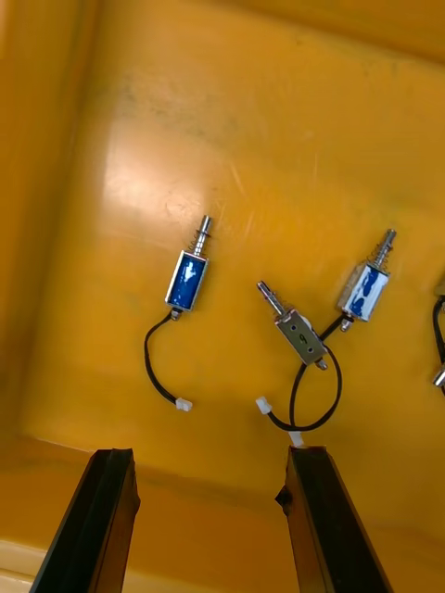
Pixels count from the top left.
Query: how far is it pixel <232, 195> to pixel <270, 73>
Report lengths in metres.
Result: 0.068 metres.
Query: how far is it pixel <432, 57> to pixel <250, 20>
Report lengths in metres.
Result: 0.099 metres.
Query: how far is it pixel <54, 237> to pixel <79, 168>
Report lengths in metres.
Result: 0.041 metres.
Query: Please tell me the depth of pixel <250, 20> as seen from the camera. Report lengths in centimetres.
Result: 19.2 centimetres.
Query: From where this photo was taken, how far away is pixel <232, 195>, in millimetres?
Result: 202 millimetres.
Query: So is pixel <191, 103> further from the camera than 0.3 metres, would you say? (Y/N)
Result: N.
